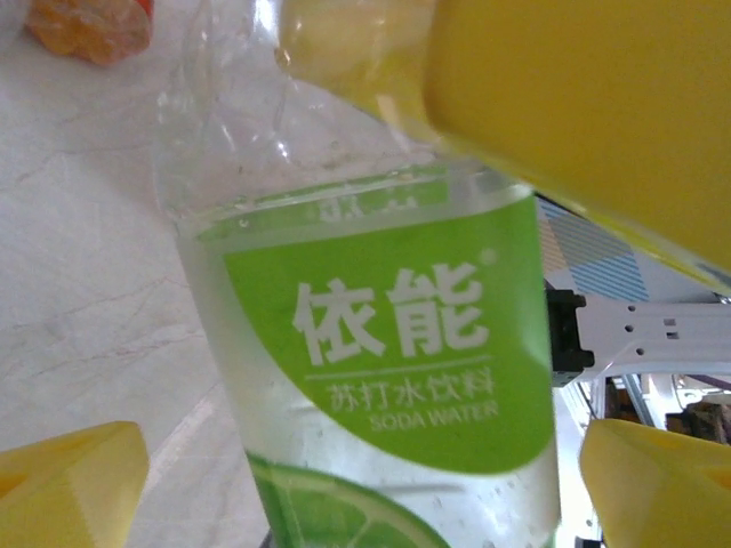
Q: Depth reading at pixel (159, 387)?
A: 24.7 centimetres
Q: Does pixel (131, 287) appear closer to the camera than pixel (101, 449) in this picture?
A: no
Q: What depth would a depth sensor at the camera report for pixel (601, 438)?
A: 8.6 centimetres
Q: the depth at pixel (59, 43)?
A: 23.7 centimetres
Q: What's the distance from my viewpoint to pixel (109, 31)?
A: 23.2 centimetres
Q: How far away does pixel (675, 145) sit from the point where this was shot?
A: 4.1 centimetres
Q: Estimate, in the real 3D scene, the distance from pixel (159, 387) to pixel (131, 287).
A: 5.8 centimetres
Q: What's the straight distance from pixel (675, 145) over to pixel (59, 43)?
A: 29.4 centimetres
